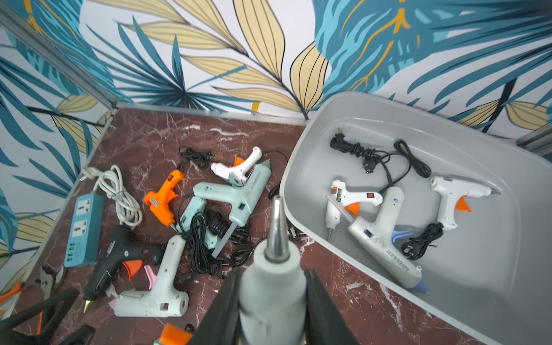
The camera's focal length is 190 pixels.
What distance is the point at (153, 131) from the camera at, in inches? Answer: The point at (153, 131) sits about 23.2 inches away.
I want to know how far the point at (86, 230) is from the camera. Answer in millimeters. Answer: 465 millimeters.
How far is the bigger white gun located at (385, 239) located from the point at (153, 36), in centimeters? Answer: They're about 62.7 centimeters apart.
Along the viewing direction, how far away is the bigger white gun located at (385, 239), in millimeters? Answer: About 379 millimeters.
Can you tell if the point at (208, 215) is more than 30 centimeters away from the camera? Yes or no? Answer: yes
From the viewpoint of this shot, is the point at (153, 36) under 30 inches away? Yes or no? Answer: yes
